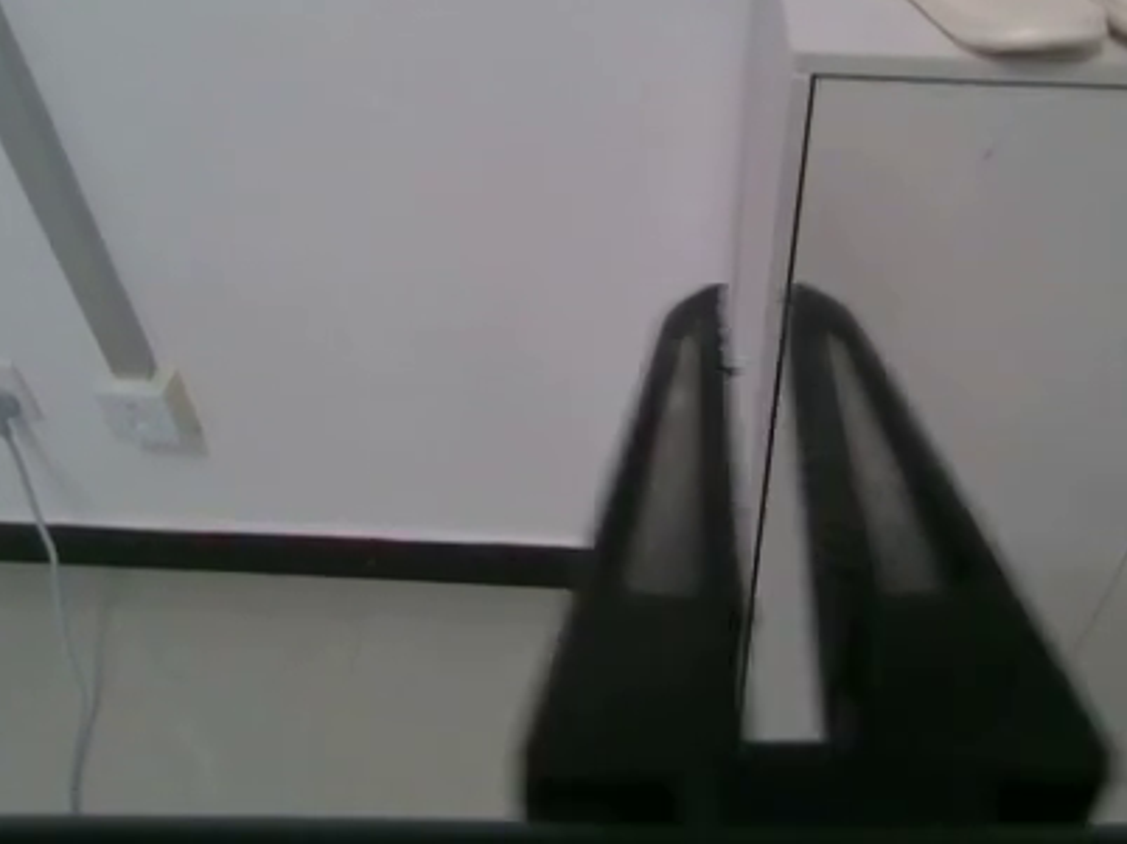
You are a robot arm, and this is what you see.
Any idea how wide the white wall socket at pixel (144, 405) is? No need to be exact. Say it as you would aloud.
Answer:
Seven centimetres.
how far away is the white wall socket at pixel (144, 405) from the camera in this shot
No need to be exact. Say it as you would aloud.
Answer:
Seventy-six centimetres.
